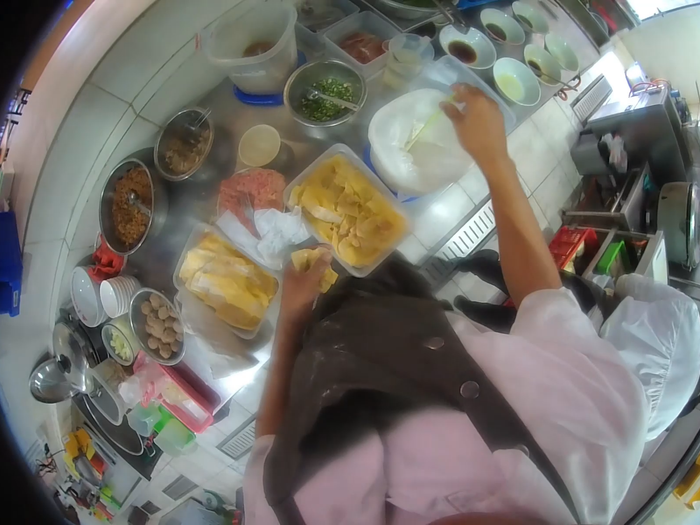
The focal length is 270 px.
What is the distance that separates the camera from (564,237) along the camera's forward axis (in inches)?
51.93

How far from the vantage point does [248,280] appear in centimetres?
54.9

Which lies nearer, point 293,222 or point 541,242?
point 541,242

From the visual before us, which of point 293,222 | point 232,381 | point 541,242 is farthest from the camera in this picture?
point 232,381

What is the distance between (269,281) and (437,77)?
0.630m

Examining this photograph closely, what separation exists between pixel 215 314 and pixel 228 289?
7.2 centimetres

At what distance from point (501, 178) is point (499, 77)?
43.9 centimetres

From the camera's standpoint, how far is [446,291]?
1701 millimetres

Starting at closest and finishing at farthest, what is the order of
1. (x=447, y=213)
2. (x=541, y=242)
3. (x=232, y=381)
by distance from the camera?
(x=541, y=242) < (x=232, y=381) < (x=447, y=213)

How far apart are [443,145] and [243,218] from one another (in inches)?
16.24

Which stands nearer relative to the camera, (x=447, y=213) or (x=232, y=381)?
(x=232, y=381)

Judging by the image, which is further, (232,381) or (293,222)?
(232,381)

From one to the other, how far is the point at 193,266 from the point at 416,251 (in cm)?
115.3

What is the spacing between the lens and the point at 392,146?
385mm

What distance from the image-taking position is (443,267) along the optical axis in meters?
1.587

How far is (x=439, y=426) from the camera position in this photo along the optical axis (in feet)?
0.501

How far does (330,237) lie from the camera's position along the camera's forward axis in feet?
1.826

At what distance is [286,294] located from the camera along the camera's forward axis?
1.359 ft

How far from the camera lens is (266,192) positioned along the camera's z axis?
0.490 metres

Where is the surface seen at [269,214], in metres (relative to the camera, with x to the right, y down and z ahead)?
(-0.150, -0.088, 0.476)

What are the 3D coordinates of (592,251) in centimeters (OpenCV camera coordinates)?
(150.5, -7.4, 117.4)

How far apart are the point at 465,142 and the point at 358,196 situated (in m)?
0.266

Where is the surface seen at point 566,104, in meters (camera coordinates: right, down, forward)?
(1.758, -1.388, 1.415)
